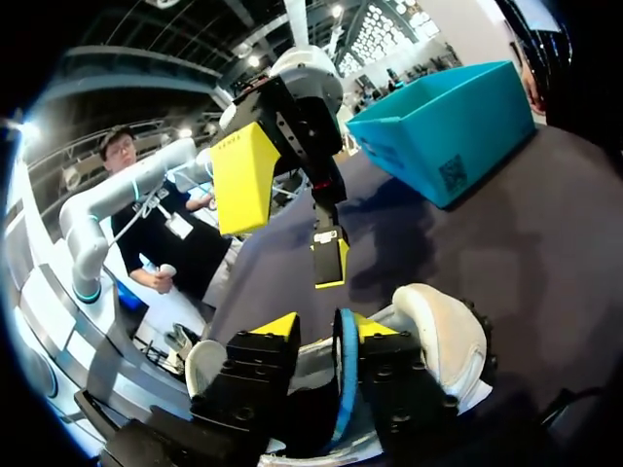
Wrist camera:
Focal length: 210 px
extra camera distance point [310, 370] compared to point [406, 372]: 64 millimeters.
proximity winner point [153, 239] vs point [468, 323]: Point [468, 323].
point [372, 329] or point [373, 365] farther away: Point [372, 329].
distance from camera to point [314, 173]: 175 millimeters.
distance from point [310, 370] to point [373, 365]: 80 millimeters.
